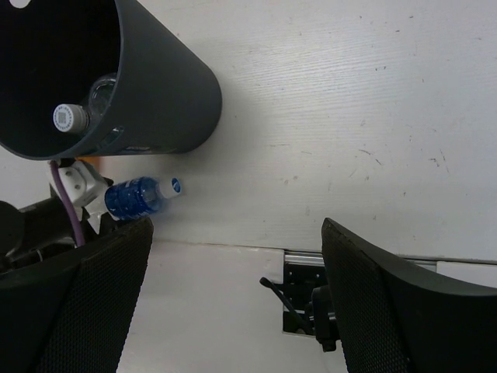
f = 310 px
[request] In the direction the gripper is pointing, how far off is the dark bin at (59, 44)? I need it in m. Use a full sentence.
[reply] Projected onto the approach axis, the distance from the fingertips to the dark bin at (59, 44) comes to 0.269 m.
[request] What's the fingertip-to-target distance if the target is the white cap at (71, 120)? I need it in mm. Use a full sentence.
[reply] The separation between the fingertips and the white cap at (71, 120) measures 259 mm.
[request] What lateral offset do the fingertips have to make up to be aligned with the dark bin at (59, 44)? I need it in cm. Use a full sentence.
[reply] Measured left/right from the fingertips, the dark bin at (59, 44) sits 21.6 cm left.
